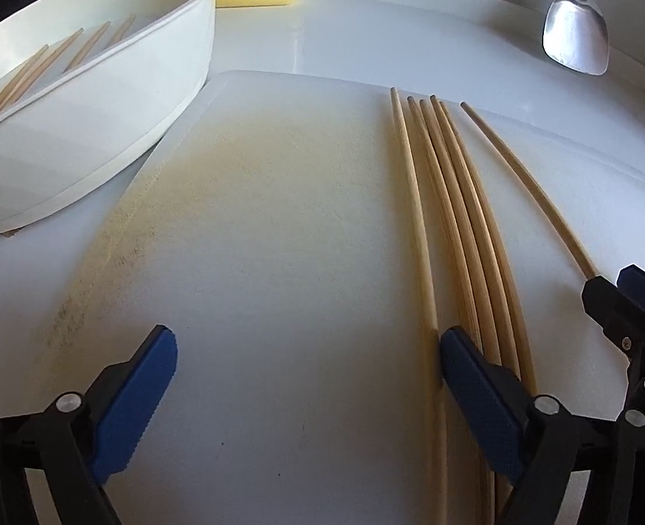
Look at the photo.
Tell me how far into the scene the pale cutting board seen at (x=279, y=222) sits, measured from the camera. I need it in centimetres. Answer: Close to 15.0 cm.
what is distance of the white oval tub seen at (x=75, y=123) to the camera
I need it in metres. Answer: That's 0.119 m.
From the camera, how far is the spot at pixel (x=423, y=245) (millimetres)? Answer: Somewhere near 146 mm.
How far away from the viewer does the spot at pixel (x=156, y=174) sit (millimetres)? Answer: Looks like 162 mm.
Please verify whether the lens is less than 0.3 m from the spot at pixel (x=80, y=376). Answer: Yes
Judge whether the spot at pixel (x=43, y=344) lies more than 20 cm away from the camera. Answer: No
